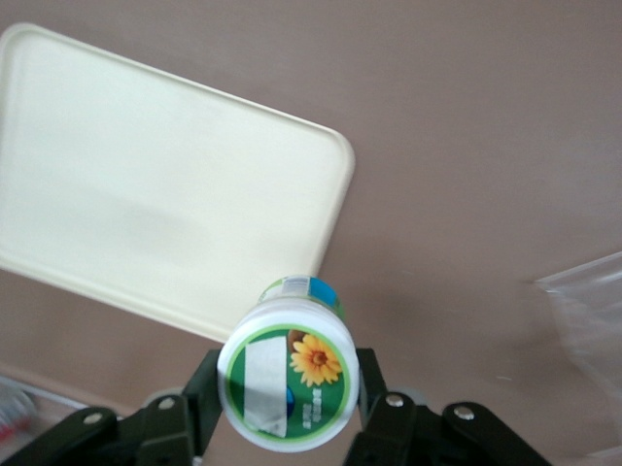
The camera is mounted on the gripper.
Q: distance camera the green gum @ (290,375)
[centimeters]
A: 13.5 centimeters, roughly.
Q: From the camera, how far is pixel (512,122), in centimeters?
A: 38.1 centimeters, roughly.
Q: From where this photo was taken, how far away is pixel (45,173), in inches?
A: 16.3 inches, roughly.
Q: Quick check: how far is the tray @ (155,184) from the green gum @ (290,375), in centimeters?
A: Roughly 33.9 centimeters.
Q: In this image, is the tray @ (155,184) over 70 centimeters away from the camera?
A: no
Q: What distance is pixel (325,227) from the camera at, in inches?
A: I'd say 16.2 inches.
